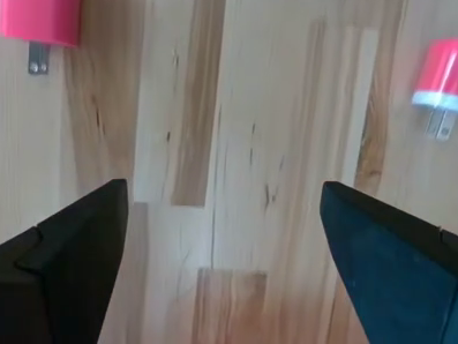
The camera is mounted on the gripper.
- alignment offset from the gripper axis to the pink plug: left 81 millimetres, up 56 millimetres
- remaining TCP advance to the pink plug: 88 millimetres
